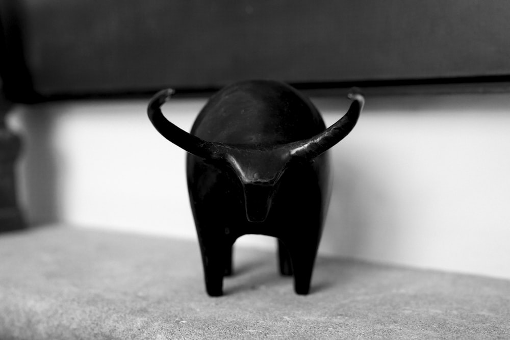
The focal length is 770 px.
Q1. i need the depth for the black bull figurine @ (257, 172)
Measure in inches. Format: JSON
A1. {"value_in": 18.3}

